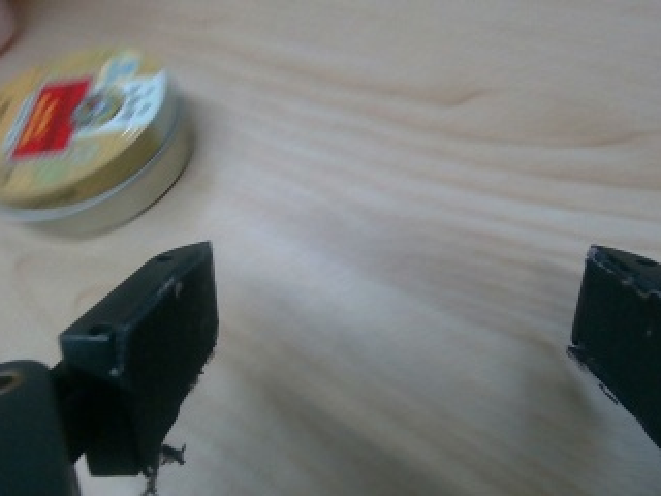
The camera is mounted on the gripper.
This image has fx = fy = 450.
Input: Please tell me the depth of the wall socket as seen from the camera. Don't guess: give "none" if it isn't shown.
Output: none
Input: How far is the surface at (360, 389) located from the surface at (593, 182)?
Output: 9.3 cm
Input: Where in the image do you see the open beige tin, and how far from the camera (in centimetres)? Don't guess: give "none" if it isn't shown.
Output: none
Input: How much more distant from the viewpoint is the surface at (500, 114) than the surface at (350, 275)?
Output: 2.6 cm
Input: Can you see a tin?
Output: Yes
